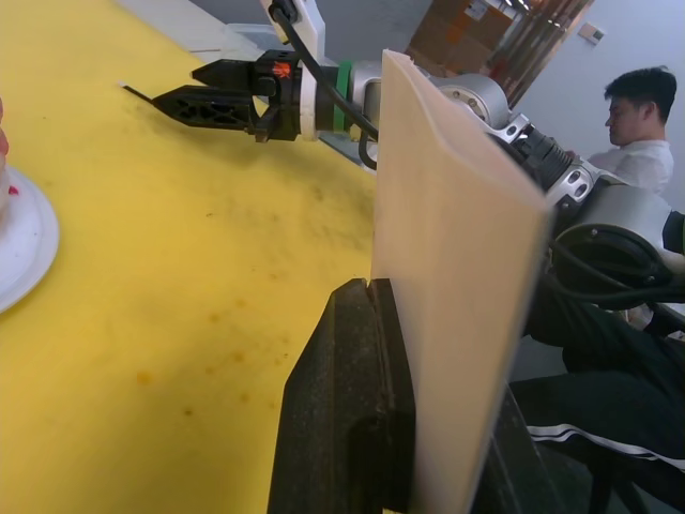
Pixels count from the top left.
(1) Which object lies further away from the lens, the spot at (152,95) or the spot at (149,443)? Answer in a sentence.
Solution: It would be the spot at (152,95).
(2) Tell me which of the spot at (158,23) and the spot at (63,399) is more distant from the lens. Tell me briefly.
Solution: The spot at (158,23), by depth.
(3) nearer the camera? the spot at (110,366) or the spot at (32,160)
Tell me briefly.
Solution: The spot at (110,366).
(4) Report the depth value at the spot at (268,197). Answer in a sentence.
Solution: It's 30.6 centimetres away.
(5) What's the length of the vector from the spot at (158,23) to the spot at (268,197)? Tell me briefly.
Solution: roughly 35.9 centimetres
